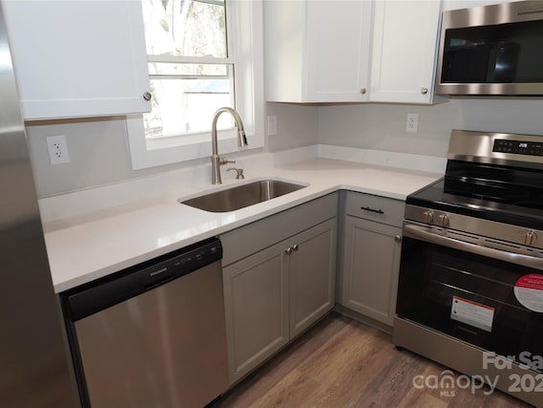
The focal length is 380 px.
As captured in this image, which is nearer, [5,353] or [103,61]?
[5,353]

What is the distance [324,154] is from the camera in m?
2.88

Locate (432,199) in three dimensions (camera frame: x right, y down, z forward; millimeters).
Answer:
(769, -23, 1821)

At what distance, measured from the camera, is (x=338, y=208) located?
220 centimetres

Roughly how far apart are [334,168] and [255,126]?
0.59 meters

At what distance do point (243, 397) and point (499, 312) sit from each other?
1.24 metres

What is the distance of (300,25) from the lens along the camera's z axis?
2061mm

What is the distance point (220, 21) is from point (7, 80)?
1695mm

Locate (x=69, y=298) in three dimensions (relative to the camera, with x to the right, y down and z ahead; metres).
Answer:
(-0.59, 0.27, 1.12)

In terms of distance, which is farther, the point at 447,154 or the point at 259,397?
the point at 447,154

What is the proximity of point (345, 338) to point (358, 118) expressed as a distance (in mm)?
1442

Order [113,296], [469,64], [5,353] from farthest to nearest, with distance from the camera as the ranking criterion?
[469,64]
[113,296]
[5,353]

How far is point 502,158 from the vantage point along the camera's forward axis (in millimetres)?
1971

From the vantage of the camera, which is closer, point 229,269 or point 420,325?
point 229,269

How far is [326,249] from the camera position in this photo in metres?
2.19

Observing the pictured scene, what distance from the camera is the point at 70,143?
5.32ft

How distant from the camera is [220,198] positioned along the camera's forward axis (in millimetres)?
2101

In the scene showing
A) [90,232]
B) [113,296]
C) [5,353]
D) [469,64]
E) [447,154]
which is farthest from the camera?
[447,154]

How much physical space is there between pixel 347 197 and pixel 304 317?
71cm

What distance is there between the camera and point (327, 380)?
1.93m

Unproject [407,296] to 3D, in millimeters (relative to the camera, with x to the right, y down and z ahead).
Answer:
(714, 484, 2000)

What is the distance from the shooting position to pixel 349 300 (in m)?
2.32

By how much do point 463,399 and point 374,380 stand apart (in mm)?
408
